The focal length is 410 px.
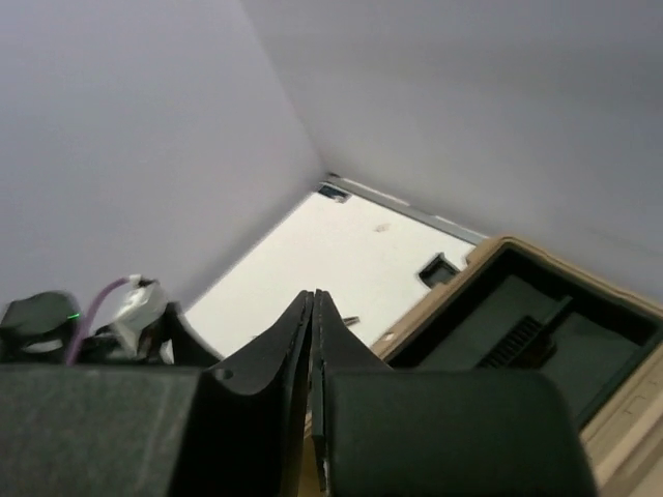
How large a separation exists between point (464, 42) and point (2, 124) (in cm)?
74.1

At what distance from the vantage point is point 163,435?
3.0cm

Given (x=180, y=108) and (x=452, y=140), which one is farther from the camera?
(x=180, y=108)

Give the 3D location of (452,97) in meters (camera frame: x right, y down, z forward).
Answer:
(0.184, -0.240, 0.617)

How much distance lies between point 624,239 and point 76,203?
0.945 meters

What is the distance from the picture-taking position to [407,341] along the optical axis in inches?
20.52

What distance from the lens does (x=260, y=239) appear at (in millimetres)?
1090

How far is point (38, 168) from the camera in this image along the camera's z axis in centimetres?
72.5

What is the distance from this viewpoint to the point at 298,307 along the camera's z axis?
125 mm

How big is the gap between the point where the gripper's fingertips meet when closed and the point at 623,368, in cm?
41.1

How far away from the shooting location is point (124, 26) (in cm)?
72.2

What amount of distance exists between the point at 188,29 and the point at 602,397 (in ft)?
2.925

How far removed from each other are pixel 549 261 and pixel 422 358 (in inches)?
8.10

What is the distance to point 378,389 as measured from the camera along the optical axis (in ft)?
0.107

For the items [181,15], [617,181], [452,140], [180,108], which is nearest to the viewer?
[617,181]

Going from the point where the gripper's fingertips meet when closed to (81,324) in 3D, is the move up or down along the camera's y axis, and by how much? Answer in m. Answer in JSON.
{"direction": "down", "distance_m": 0.058}

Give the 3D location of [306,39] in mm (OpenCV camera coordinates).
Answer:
(-50, -414, 778)

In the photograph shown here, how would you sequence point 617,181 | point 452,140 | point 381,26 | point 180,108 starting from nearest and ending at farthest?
point 617,181 < point 381,26 < point 452,140 < point 180,108

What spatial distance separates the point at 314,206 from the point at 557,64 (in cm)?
67.4

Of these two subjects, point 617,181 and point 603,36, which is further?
point 617,181

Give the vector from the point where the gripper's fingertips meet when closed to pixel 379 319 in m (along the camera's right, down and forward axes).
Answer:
(0.096, 0.105, 0.613)

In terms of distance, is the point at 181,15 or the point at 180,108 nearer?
the point at 181,15

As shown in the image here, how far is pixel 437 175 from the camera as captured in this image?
78.6 cm

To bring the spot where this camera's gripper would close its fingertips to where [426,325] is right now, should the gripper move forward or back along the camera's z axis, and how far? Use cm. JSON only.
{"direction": "forward", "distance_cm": 37.7}

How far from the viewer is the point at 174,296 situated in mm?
1006

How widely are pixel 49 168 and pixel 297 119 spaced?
1.809 feet

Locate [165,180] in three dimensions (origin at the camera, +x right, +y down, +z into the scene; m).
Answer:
(-0.362, -0.161, 0.878)
